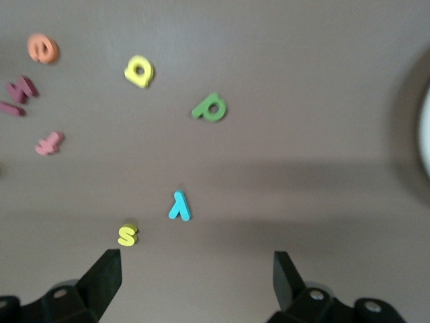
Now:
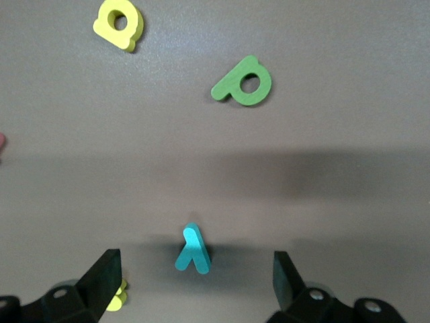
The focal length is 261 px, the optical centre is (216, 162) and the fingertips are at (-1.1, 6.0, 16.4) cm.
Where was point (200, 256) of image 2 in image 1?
[184, 210]
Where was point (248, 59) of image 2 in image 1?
[213, 95]
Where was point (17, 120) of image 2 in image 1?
[73, 124]
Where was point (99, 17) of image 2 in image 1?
[128, 67]
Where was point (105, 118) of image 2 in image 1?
[128, 126]
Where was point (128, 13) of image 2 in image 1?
[145, 66]
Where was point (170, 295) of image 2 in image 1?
[165, 235]
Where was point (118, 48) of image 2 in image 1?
[138, 85]
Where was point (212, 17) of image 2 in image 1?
[193, 69]
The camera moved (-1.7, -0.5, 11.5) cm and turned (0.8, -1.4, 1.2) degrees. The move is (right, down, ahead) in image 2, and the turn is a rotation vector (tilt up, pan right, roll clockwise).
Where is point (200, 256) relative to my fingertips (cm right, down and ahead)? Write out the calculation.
Match in image 1: (184, 210)
Lens distortion: small
With the camera's turn undone = (184, 210) rotated by (-0.8, 1.4, -1.2) degrees = (191, 214)
Parallax in y = 214 - 256 = -42 px
Pixels from centre = 214 - 162 = 52 px
Depth = (focal length * move down - pixels from centre * move ahead) / parallax = (261 * (-0.5) - 52 * 11.5) / (-42) = (-130.5 - 598) / (-42) = -728.5 / (-42) = 17.3 cm
Right of the camera = (x - centre x) * depth / focal length = (200 - 216) * 17.3 / 261 = -1.1 cm
Down from the camera = (y - centre y) * depth / focal length = (256 - 162) * 17.3 / 261 = 6.2 cm
From the fingertips = (right, down, depth) - fingertips = (-1.1, 6.2, 17.3) - (-1.1, 6.0, 16.4) = (0.0, 0.2, 0.9) cm
Between the fingers? maybe
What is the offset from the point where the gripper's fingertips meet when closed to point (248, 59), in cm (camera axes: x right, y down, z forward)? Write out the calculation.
Match in image 1: (213, 95)
Lens distortion: small
With the camera's turn undone = (213, 95) rotated by (-0.8, 1.4, -1.2) degrees = (218, 99)
Parallax in y = 99 - 59 = 40 px
Pixels from centre = 99 - 162 = -63 px
Depth = (focal length * move down - pixels from centre * move ahead) / parallax = (261 * (-0.5) - (-63) * 11.5) / 40 = (-130.5 - (-724.5)) / 40 = 594 / 40 = 14.8 cm
Right of the camera = (x - centre x) * depth / focal length = (248 - 216) * 14.8 / 261 = 1.8 cm
Down from the camera = (y - centre y) * depth / focal length = (59 - 162) * 14.8 / 261 = -5.8 cm
From the fingertips = (right, down, depth) - fingertips = (1.8, -5.8, 14.8) - (-1.1, 6.0, 16.4) = (2.9, -11.8, -1.6) cm
Between the fingers? no
